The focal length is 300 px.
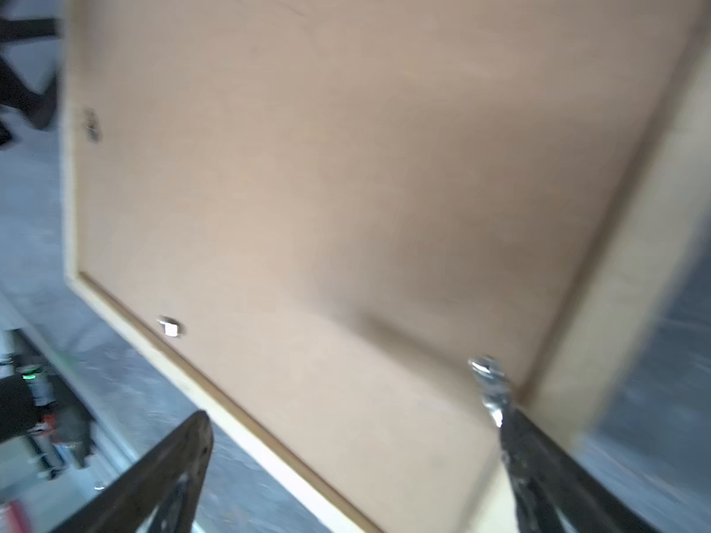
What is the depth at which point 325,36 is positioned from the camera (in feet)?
0.361

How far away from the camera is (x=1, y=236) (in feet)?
1.176

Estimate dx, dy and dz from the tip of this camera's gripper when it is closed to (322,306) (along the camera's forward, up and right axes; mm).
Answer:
(39, 31, -14)

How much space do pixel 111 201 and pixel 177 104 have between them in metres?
0.095

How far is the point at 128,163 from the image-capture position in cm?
18.5

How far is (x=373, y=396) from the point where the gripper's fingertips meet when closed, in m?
0.039

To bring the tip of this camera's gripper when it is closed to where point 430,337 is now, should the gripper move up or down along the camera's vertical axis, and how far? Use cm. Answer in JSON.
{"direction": "up", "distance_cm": 2.2}

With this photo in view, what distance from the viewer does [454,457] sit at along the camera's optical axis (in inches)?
4.80

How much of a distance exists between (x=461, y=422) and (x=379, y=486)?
0.193 ft

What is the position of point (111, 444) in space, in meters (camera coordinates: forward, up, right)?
(0.303, -0.164, -0.240)

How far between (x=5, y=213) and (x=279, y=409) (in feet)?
1.352

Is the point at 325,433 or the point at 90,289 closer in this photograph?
the point at 325,433

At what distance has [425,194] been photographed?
0.342ft

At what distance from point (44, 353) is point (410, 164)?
1.568ft

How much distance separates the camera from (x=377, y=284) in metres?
0.120

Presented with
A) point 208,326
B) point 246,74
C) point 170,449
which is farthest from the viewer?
point 208,326

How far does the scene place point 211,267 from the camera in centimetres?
16.6

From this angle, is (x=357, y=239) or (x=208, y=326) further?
(x=208, y=326)

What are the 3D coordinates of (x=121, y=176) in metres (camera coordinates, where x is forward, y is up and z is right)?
(0.192, 0.054, -0.150)

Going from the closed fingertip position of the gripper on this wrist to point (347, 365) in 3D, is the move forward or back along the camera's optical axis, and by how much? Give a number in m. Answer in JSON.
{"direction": "forward", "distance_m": 0.040}

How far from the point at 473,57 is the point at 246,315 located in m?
0.144

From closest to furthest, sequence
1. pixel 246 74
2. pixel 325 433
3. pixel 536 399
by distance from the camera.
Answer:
pixel 536 399, pixel 246 74, pixel 325 433

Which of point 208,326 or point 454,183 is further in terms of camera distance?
point 208,326

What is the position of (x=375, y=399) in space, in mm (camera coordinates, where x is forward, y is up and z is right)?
(134, -54, 9)

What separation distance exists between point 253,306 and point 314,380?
1.84 inches

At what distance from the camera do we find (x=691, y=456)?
8.5 cm

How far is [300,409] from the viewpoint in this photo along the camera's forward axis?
15.7 centimetres
